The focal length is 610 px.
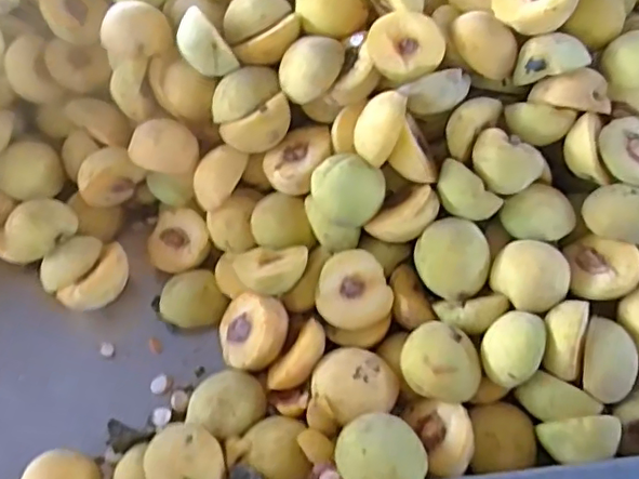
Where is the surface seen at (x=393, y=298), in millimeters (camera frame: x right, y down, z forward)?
(59, 48, 491)

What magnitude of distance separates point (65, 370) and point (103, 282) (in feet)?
0.25

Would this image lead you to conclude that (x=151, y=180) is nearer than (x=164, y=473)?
No

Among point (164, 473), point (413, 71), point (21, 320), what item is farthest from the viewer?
point (21, 320)

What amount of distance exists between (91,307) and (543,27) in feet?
1.44

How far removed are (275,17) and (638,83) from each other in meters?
0.31

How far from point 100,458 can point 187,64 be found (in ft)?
1.08

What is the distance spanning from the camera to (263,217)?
52.9cm

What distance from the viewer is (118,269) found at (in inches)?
20.74

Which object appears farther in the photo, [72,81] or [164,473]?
[72,81]

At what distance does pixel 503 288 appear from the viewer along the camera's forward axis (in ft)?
1.56

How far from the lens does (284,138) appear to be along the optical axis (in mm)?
533

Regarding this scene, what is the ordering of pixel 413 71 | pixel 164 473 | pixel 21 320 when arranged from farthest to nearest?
pixel 21 320, pixel 413 71, pixel 164 473

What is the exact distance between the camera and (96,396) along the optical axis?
19.43 inches

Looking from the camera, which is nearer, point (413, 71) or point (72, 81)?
point (413, 71)

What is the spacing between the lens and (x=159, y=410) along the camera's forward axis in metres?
0.48

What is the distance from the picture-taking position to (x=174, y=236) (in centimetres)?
55.4

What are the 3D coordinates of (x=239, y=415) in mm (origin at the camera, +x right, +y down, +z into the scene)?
(-59, 131, 461)

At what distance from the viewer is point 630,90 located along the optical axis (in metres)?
0.50

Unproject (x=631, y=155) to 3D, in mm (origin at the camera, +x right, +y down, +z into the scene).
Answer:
(252, -68, 484)

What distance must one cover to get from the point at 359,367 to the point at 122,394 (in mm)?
193

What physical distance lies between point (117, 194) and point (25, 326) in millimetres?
138

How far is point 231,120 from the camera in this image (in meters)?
0.53
